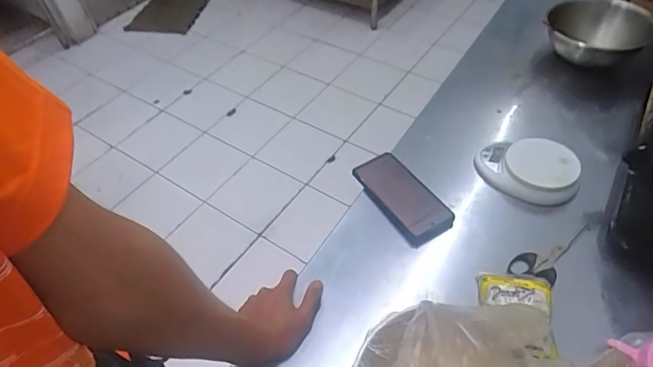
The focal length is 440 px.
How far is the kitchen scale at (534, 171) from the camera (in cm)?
69.1
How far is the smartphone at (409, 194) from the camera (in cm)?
68.1
